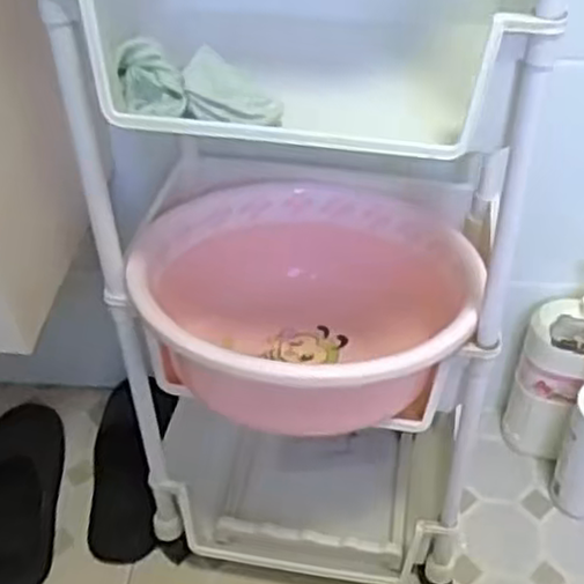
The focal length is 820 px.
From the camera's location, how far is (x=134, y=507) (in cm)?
101.8

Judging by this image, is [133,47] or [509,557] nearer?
[133,47]

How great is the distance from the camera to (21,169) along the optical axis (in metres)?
0.647

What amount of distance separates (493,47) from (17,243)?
15.95 inches

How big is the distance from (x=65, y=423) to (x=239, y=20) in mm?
666

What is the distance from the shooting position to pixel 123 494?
40.46 inches

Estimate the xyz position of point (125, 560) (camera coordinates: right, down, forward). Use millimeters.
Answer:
(-196, 317, 994)

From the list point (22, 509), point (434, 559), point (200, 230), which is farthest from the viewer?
point (22, 509)

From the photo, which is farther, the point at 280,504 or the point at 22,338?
the point at 280,504

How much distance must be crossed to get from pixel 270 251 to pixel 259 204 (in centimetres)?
5.0

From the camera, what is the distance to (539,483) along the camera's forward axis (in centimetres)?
104.8

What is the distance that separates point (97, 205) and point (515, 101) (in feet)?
1.084

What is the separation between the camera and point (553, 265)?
3.595 feet

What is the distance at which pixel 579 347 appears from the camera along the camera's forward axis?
3.030 feet

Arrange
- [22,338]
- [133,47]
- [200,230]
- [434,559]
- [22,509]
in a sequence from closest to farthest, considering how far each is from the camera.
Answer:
[133,47]
[22,338]
[200,230]
[434,559]
[22,509]

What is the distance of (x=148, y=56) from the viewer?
1.902ft

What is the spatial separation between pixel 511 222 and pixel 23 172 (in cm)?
37.6

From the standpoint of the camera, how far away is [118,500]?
3.371ft

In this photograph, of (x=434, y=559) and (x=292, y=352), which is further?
(x=434, y=559)

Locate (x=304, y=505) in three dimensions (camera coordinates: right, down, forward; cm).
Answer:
(1.7, 26.8, 104.1)

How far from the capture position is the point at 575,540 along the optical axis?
1.000 m

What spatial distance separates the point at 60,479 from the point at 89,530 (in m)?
0.086

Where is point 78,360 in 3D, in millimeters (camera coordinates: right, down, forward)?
(-303, 96, 1186)
